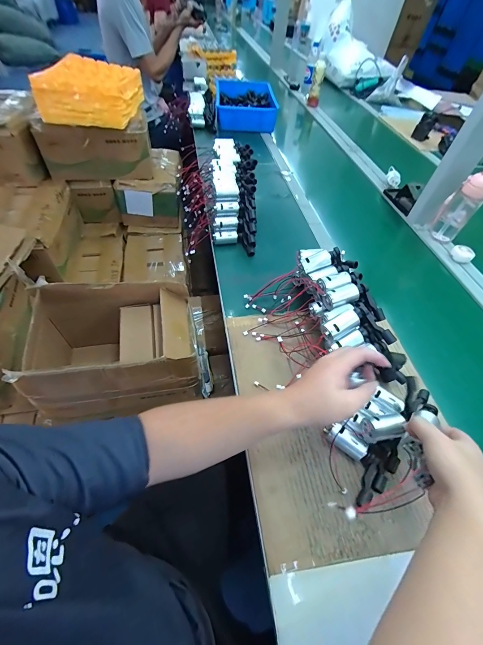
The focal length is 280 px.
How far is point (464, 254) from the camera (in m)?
0.782
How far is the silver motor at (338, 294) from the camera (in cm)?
53.3
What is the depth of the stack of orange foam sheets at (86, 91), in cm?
88.2
